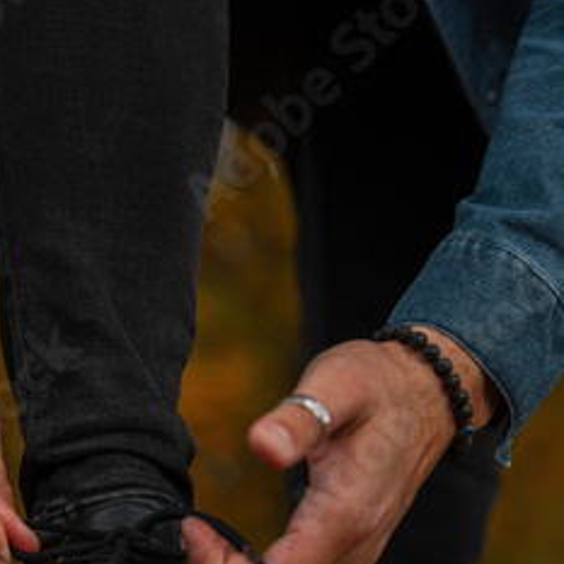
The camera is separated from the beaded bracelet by 38 inches.
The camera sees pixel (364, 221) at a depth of 56 inches.
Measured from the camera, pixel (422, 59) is 54 inches away.
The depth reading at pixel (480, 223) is 40 inches.
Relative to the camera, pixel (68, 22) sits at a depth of 39 inches.
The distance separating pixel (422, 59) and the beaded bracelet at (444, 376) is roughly 18 inches.
